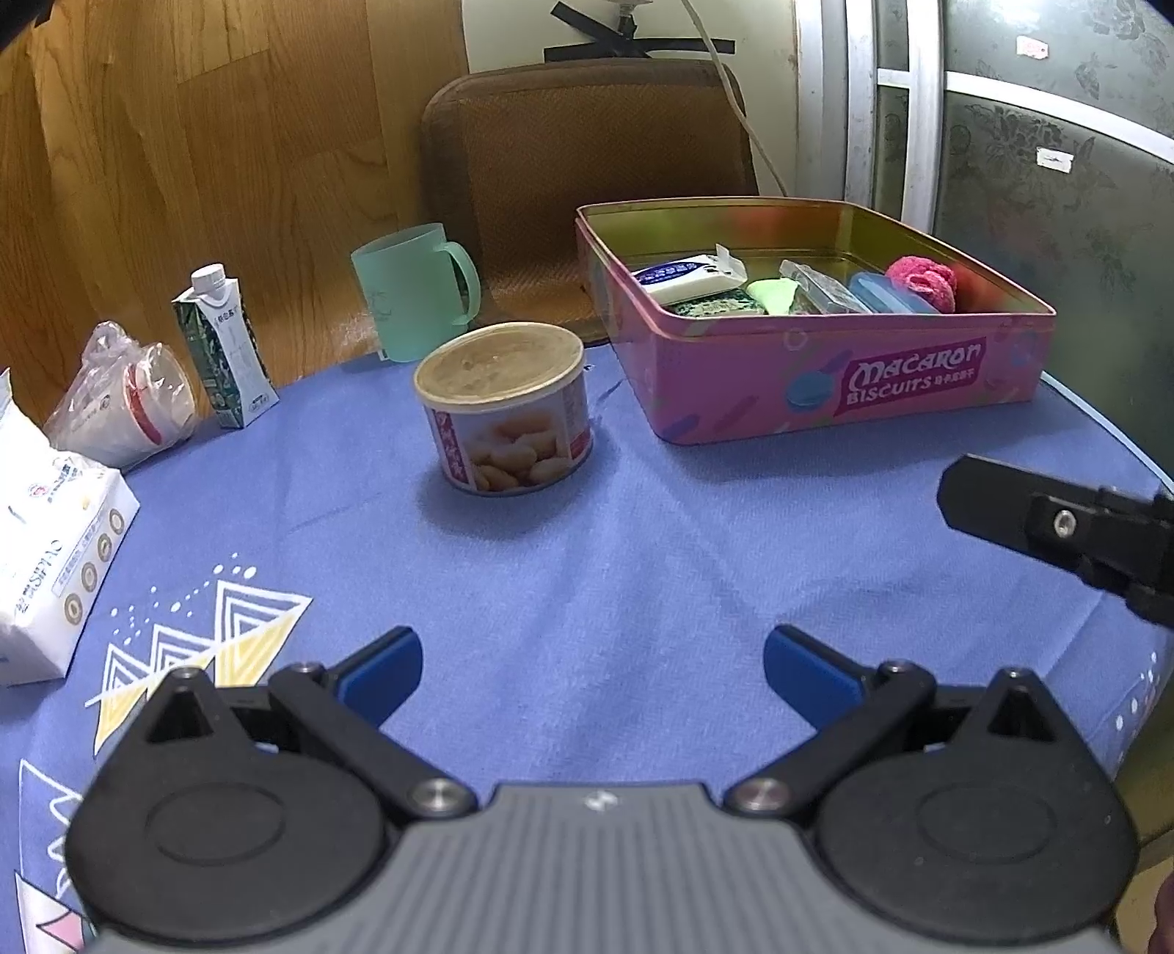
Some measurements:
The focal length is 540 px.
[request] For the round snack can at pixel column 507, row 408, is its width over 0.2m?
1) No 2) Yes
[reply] 1)
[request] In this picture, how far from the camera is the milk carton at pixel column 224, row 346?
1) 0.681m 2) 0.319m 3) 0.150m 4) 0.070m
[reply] 2)
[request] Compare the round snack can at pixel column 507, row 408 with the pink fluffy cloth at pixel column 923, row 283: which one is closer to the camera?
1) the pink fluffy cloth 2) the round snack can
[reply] 2)
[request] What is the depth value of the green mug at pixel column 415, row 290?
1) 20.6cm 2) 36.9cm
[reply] 2)
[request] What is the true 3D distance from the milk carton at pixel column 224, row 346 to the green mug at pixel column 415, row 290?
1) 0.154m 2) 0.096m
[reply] 1)
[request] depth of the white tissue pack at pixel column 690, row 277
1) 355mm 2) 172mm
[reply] 1)
